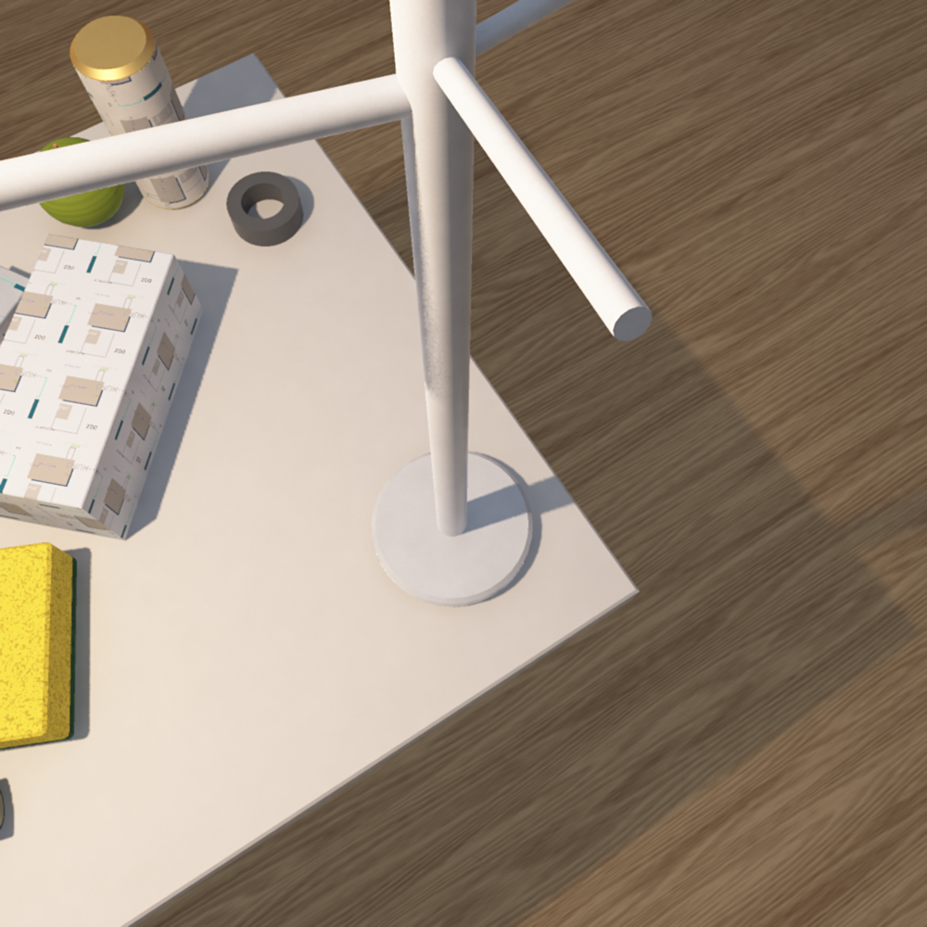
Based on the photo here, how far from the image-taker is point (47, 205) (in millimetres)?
612

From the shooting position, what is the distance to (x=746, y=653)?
1381 millimetres

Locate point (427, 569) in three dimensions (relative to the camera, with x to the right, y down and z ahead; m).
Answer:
(-0.022, 0.067, 0.541)

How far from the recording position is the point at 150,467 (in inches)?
22.86

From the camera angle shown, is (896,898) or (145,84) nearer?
(145,84)

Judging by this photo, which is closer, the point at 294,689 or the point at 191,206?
the point at 294,689

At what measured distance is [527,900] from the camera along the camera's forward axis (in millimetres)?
1252

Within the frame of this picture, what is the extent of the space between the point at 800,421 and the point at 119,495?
1281 millimetres

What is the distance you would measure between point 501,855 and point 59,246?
106.4 cm

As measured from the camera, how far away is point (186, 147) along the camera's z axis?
7.76 inches

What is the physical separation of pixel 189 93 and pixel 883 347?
1.332 meters

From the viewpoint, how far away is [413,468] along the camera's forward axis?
566mm

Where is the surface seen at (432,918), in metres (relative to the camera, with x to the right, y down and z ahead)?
(-0.045, 0.657, 1.244)

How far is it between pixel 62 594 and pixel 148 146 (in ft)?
1.331

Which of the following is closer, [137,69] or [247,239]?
[137,69]

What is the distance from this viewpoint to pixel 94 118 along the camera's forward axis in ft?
5.797

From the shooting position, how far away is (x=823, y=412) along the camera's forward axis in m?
1.532
